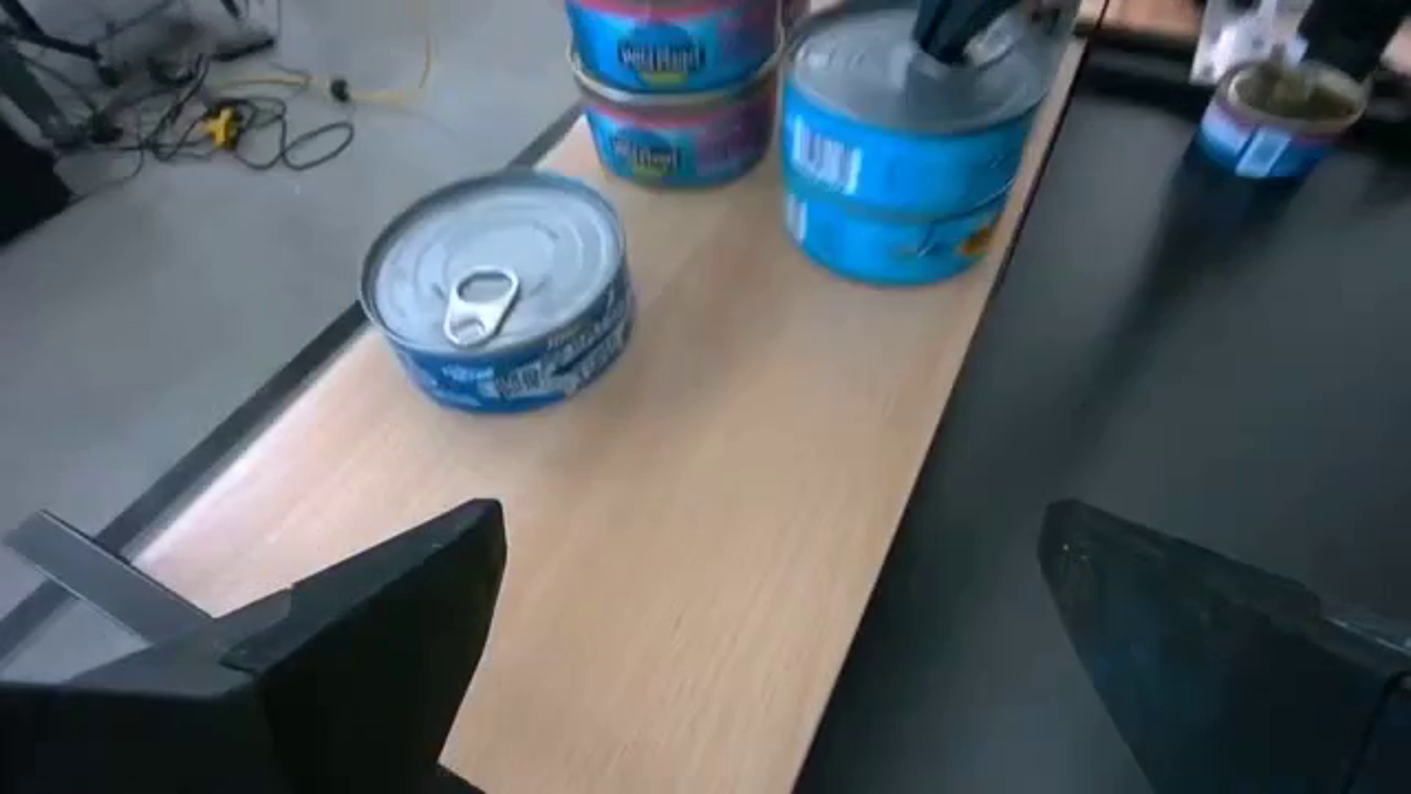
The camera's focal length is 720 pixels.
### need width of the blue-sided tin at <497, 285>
0.079 m

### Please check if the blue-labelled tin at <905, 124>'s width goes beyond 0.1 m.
No

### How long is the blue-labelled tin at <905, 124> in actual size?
0.076 m

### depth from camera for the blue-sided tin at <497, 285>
0.226 m

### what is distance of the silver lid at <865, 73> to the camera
0.228 m

